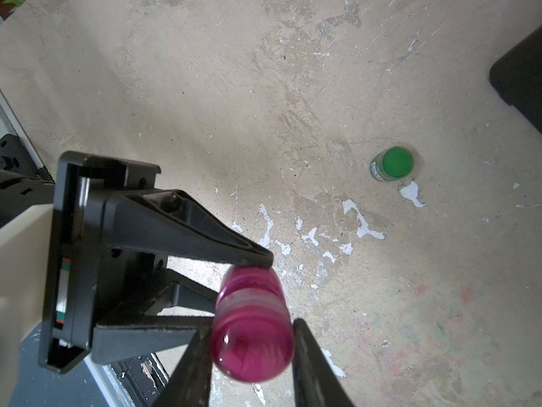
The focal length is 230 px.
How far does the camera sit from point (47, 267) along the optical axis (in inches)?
3.75

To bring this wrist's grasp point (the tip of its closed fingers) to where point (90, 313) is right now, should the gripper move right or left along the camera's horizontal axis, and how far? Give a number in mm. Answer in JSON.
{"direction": "left", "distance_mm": 75}

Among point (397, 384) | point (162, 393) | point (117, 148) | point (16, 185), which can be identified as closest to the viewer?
point (162, 393)

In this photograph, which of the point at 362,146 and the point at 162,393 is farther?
the point at 362,146

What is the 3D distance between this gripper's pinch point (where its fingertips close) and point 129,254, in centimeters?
7.7

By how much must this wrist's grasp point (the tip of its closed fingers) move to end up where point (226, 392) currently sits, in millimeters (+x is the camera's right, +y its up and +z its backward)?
(-49, -176, -194)

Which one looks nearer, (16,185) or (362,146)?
(16,185)

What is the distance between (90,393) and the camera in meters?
0.29

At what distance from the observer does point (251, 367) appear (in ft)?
0.28

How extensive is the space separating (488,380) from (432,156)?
0.799 ft

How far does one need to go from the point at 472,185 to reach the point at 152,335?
1.162 ft

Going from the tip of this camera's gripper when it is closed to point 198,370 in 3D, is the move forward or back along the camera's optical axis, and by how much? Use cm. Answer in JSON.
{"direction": "back", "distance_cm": 2.5}

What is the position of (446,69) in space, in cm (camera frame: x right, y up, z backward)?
(21.0, 15.1, -29.7)

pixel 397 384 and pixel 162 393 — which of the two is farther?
pixel 397 384

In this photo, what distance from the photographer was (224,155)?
30.1 cm

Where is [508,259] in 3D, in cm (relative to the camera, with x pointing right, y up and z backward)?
(26.8, -6.0, -28.6)

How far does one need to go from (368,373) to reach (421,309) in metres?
0.10

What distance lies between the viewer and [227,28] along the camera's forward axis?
308 mm

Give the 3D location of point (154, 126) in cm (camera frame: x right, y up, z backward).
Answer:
(-16.4, 10.1, -30.6)

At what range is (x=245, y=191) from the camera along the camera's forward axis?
299mm

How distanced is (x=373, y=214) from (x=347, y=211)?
31 mm

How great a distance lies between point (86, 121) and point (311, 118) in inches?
12.72

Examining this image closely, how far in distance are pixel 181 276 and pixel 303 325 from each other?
0.10 metres

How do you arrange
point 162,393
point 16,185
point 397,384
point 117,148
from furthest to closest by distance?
point 117,148
point 397,384
point 16,185
point 162,393

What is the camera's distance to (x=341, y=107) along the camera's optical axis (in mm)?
299

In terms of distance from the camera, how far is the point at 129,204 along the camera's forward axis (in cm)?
9.4

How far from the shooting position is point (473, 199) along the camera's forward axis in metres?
0.29
